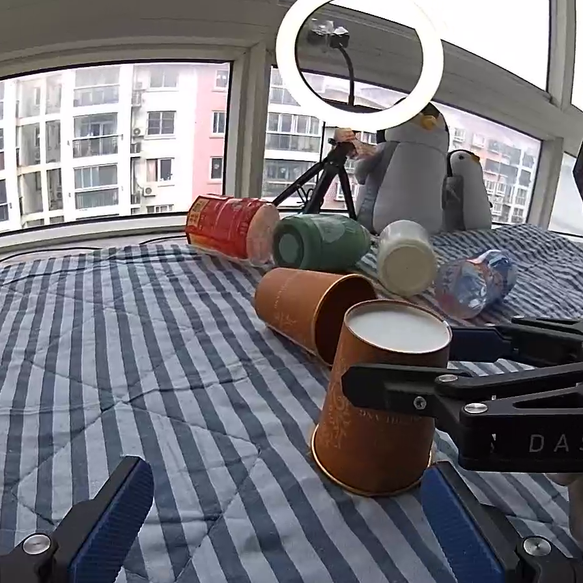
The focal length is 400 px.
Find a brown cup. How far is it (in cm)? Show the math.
Pixel: (302, 304)
Edges: (287, 337), (328, 273)
Apparent size = √((328 - 287)² + (337 - 273)²) = 76 px
True size ≈ 5.8 cm
Distance from the camera = focal length · true size / apparent size = 400 · 5.8 / 76 = 30.5 cm
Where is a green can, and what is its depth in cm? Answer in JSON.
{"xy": [312, 242], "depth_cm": 44.3}
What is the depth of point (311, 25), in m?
0.496
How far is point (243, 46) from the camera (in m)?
0.526
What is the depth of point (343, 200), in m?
0.735
